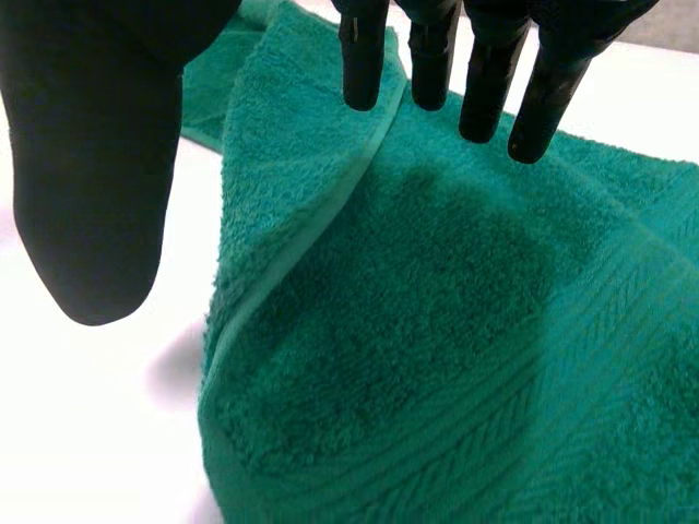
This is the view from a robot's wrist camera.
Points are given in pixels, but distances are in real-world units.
1. Distance between the spot at (632, 49) and the spot at (641, 33) please
1.8in.
2. Which is nearer to us in this shot, the spot at (697, 96) or the spot at (632, 49)?
The spot at (697, 96).
3. Estimate the camera's range to the spot at (647, 50).
23.4in.
